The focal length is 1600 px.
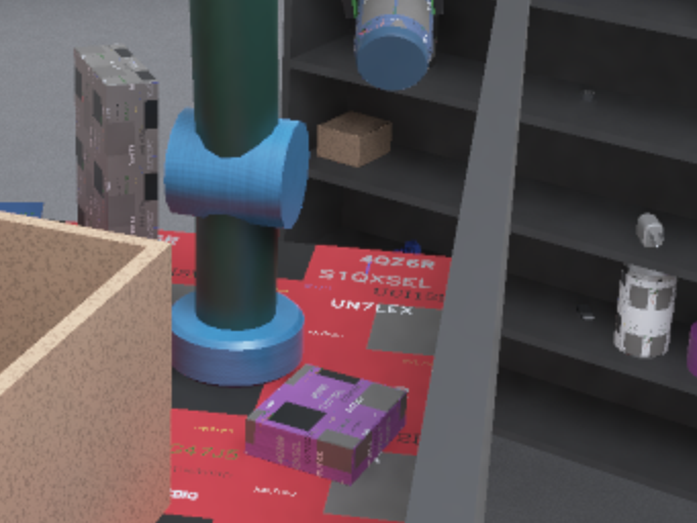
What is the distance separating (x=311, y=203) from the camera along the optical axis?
2351 millimetres

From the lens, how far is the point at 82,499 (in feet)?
2.751

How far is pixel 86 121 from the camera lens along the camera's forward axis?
1.192 m

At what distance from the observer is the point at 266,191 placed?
1030mm

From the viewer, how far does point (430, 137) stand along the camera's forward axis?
231.2cm

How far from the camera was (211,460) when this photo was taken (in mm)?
1005

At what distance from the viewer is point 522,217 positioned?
83.37 inches
